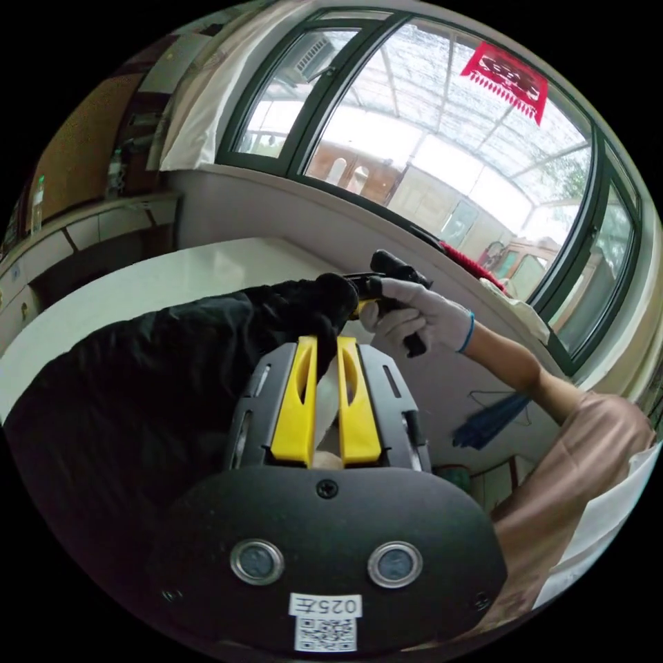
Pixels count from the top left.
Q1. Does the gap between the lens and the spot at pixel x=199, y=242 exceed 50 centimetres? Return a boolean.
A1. True

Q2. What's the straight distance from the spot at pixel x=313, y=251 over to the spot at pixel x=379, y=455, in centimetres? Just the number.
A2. 67.6

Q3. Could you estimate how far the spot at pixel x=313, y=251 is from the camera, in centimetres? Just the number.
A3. 63.6

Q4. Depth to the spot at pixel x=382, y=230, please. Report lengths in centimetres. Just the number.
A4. 52.1

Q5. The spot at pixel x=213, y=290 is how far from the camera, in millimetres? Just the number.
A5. 301

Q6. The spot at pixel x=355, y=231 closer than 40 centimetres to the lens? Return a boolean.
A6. False

